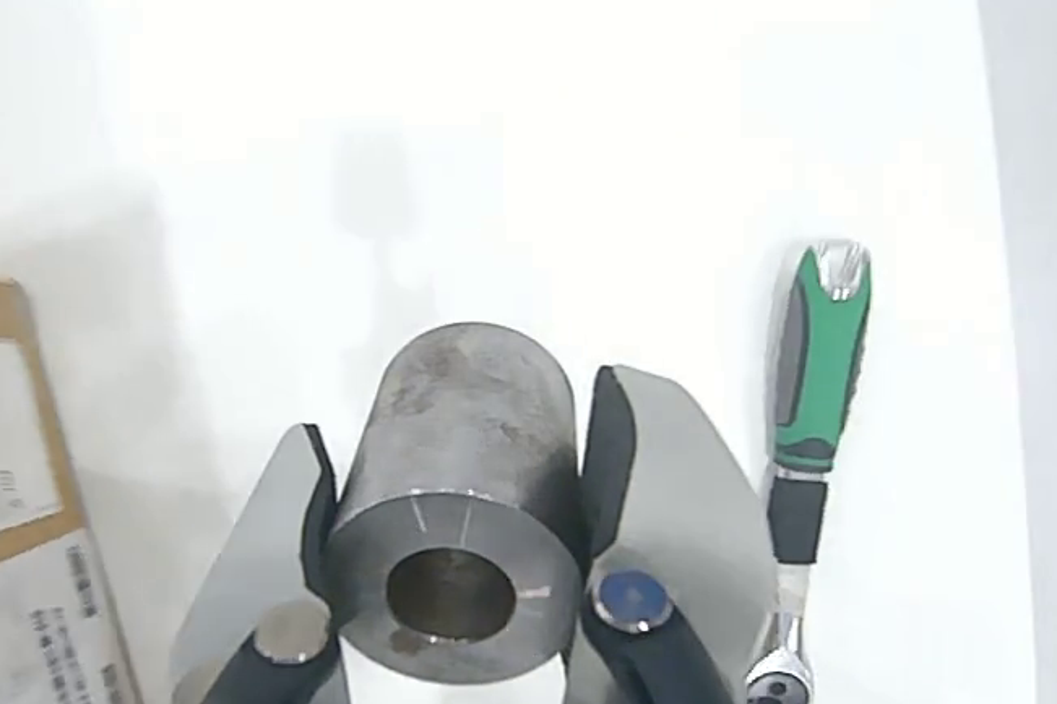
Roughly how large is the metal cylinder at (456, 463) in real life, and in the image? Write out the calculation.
Physical span ~ 5.3 cm
Endpoints: (456, 325), (456, 682)
Span in pixels = 682 - 325 = 357 px
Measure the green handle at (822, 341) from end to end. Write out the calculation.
Physical span ~ 8.7 cm
Endpoints: (801, 472), (839, 243)
Span in pixels = sqrt((839 - 801)**2 + (472 - 243)**2) = 232 px
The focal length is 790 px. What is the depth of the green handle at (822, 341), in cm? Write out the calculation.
Depth = focal length * physical span / span in pixels = 790 * 8.7 / 232 = 29.6 cm
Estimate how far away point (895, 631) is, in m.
0.322
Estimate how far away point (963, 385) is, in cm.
30.6
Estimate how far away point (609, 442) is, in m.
0.106
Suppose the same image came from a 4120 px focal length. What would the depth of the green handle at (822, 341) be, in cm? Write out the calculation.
Depth = focal length * physical span / span in pixels = 4120 * 8.7 / 232 = 154.5 cm
